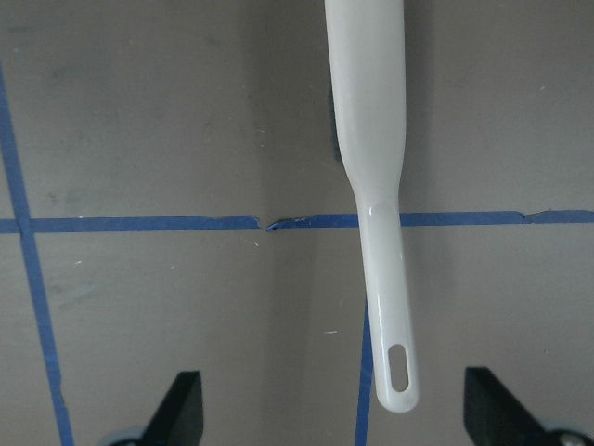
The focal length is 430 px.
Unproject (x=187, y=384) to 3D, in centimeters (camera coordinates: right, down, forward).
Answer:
(-3.6, 5.1, 13.3)

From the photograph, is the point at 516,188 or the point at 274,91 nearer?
the point at 274,91

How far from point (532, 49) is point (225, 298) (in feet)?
0.87

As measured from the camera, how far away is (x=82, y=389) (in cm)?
32.8

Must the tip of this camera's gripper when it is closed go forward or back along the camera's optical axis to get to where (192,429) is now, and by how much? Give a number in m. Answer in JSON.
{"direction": "back", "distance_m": 0.027}

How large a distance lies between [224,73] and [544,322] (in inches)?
12.11

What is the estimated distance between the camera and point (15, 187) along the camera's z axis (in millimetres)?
276

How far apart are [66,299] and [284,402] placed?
18.4 cm

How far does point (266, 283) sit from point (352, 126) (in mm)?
139

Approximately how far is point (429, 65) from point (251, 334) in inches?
8.91

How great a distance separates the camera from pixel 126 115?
26.7 centimetres

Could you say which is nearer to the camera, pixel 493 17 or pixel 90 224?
pixel 493 17

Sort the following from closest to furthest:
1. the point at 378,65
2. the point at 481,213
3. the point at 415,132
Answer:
the point at 378,65 → the point at 415,132 → the point at 481,213

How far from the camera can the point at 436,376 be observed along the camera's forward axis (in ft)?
1.16

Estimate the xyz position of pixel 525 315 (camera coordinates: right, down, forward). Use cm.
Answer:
(17.7, 7.6, 33.9)

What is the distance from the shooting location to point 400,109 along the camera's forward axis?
0.743 ft

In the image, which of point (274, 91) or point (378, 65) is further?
point (274, 91)

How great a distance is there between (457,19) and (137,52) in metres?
0.20

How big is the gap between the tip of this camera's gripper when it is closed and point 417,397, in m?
0.11

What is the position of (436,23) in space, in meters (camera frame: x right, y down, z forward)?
(0.082, -0.120, 0.263)

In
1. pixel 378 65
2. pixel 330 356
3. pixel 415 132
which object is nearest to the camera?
pixel 378 65

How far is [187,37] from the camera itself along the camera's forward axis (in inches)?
10.08

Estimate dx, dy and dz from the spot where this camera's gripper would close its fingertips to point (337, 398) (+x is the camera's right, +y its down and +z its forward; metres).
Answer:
(0.018, 0.085, 0.191)

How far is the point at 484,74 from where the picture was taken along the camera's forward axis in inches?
10.87

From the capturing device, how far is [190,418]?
130 millimetres

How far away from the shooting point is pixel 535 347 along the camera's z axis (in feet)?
1.15

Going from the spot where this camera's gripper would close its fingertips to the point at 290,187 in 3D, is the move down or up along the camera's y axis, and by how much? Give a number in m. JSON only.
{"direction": "up", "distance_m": 0.082}
